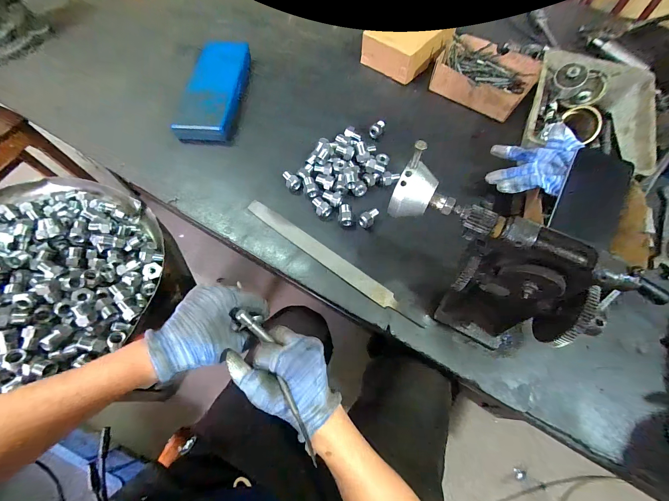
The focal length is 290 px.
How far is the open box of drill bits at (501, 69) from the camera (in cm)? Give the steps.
Endpoints: (438, 56), (526, 95)
Real size ≈ 18.4 cm
Apparent size = √((526 - 438)² + (95 - 56)²) = 96 px
Distance from the camera = focal length × real size / apparent size = 290 × 18.4 / 96 = 55.6 cm
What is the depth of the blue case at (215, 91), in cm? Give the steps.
Endpoints: (227, 41), (198, 142)
Real size ≈ 19.5 cm
Apparent size = √((227 - 198)² + (142 - 41)²) = 105 px
Distance from the camera = focal length × real size / apparent size = 290 × 19.5 / 105 = 53.9 cm
